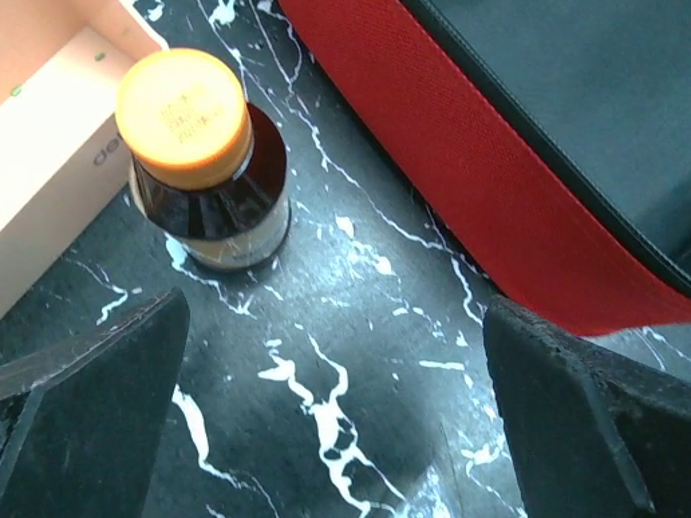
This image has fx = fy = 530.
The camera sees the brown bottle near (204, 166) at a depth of eleven centimetres.
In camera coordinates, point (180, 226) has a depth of fourteen centimetres.
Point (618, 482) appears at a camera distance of eight centimetres.
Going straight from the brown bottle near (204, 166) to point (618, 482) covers nine centimetres.
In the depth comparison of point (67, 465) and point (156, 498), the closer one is point (67, 465).
